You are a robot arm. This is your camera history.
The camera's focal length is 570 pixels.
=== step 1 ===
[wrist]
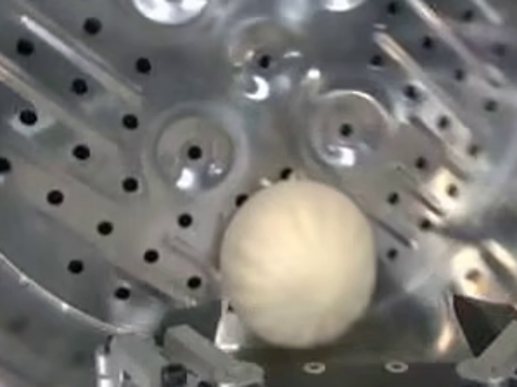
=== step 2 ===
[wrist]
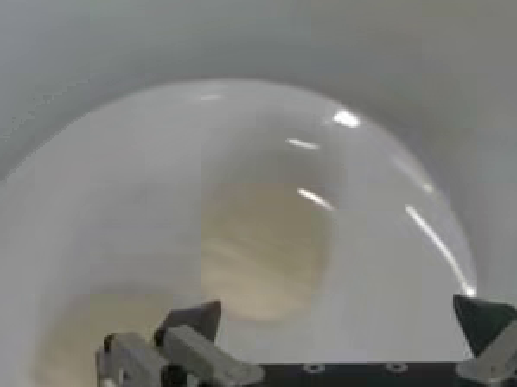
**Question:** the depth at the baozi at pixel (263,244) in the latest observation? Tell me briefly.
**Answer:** 34.3 centimetres.

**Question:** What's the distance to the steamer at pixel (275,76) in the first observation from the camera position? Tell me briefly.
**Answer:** Looks like 25.7 centimetres.

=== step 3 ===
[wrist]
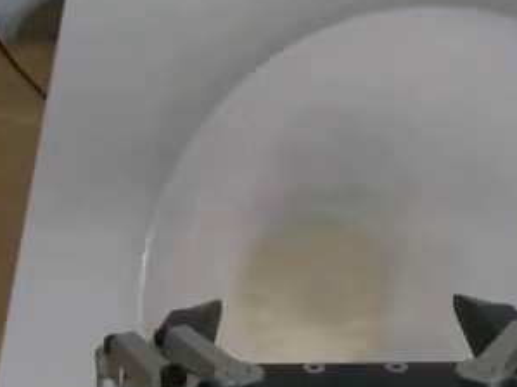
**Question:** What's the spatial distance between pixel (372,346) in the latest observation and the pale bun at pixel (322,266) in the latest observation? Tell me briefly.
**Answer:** I get 5.6 centimetres.

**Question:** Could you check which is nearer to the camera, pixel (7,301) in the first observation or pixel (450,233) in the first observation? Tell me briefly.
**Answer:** Should be pixel (7,301) in the first observation.

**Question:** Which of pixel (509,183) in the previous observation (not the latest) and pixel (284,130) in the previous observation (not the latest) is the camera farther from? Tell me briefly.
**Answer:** Farther: pixel (509,183) in the previous observation (not the latest)

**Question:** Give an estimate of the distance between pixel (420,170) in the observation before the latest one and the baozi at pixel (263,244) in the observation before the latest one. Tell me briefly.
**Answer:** Close to 10.5 centimetres.

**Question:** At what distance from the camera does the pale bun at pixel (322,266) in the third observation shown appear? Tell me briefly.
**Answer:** That's 31.5 centimetres.

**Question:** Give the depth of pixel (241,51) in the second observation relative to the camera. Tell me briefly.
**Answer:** Looks like 33.4 centimetres.

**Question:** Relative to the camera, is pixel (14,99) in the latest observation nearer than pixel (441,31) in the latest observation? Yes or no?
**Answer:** No

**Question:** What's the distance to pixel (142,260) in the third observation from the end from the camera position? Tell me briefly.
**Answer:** Around 27.2 centimetres.

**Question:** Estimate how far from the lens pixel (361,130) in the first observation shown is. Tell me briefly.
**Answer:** About 27.3 centimetres from the camera.

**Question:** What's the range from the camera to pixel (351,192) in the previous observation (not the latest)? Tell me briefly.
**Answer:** About 34.4 centimetres.

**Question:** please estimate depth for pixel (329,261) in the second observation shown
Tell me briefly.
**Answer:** It's 35.2 centimetres away.

